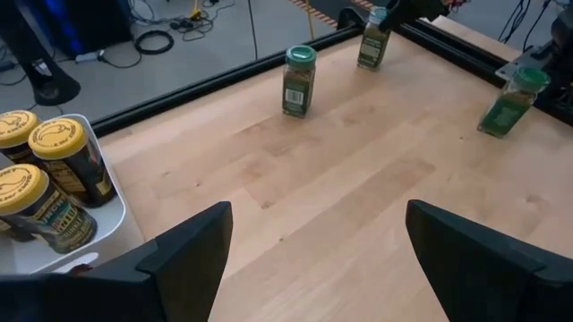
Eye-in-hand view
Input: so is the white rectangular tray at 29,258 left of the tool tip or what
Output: Yes.
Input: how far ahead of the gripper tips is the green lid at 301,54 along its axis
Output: Approx. 35.3 cm.
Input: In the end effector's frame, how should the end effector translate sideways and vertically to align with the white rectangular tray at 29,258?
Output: Left by 30.3 cm, then down by 15.4 cm.
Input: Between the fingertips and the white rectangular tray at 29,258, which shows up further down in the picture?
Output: The white rectangular tray at 29,258.
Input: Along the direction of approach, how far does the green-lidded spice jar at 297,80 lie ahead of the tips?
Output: Approx. 35.9 cm.
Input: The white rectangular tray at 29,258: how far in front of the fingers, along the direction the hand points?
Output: Approx. 17.0 cm.
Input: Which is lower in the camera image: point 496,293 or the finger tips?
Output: Point 496,293.
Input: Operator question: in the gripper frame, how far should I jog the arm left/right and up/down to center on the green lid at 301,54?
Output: Right by 0.7 cm, then up by 6.2 cm.
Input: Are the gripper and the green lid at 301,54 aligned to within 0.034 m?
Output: No.
